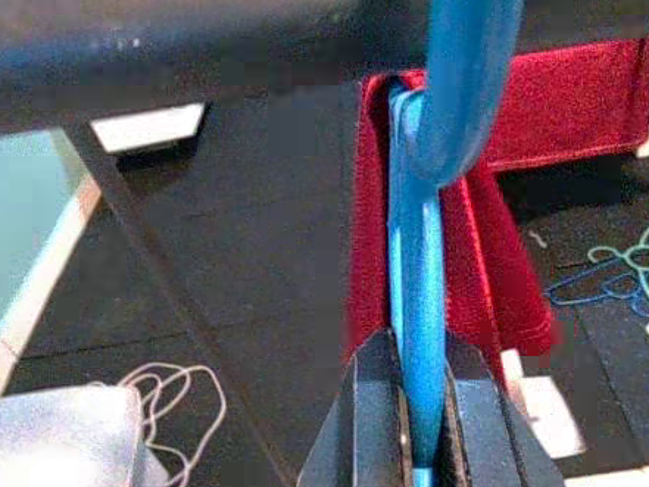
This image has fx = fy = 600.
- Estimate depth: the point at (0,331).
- 55.5 inches
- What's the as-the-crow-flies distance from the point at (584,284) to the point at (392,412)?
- 49.3 inches
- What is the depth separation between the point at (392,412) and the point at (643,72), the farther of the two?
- 40.9 inches
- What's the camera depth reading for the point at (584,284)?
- 47.4 inches
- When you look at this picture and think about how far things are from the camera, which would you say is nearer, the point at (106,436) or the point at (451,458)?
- the point at (451,458)
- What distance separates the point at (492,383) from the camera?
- 3.2 inches
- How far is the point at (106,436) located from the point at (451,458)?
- 30.4 inches
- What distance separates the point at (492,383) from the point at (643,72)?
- 48.9 inches
